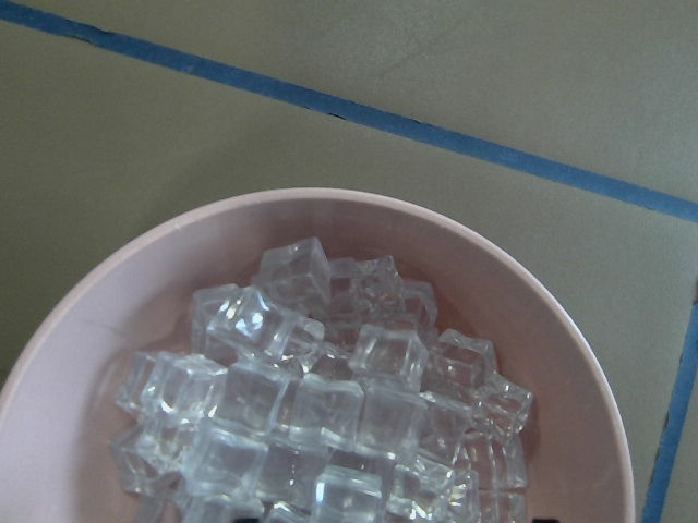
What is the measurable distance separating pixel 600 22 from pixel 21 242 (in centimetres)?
31.7

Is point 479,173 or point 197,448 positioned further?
point 479,173

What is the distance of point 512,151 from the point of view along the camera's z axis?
26.2 cm

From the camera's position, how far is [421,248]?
18.6 centimetres

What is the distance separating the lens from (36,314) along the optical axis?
0.803 ft

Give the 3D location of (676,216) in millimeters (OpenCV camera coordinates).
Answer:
(173, -23, 267)

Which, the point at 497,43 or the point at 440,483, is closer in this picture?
the point at 440,483

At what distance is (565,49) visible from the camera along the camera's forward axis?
266 mm

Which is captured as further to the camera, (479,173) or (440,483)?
(479,173)

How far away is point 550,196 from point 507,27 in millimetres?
92

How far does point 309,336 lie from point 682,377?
0.202 metres

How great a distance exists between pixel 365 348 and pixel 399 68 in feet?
0.483

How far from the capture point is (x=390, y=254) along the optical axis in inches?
8.04

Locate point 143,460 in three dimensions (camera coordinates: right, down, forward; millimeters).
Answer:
(-81, 79, 198)

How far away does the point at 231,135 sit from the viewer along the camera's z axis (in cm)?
25.3

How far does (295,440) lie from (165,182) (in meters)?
0.142

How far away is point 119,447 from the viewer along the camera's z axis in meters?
0.203

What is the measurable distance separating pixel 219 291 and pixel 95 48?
5.73 inches

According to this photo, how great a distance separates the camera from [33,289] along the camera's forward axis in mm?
245

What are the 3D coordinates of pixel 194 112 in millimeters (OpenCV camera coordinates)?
(-78, -74, 253)

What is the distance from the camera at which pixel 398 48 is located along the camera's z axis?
0.854 ft
